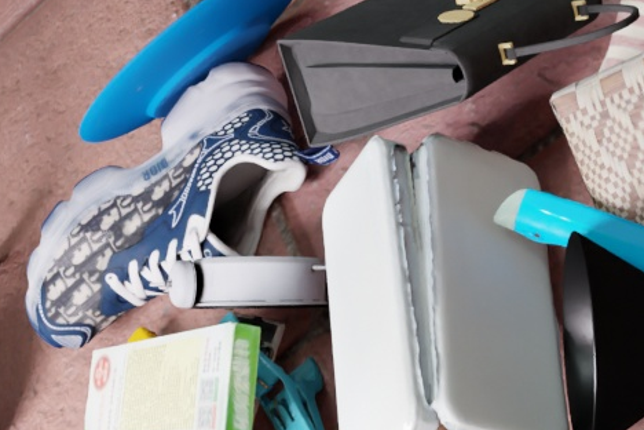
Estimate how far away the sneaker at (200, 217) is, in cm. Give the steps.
Edge pixels: (32, 328), (288, 111)
Actual size across the line of sight: about 25.3 cm
Apparent size = sqrt((288 - 32)^2 + (328 - 111)^2) = 336 px
Focal length: about 1260 px
Distance from the camera = focal length * actual size / apparent size = 1260 * 25.3 / 336 = 94.9 cm
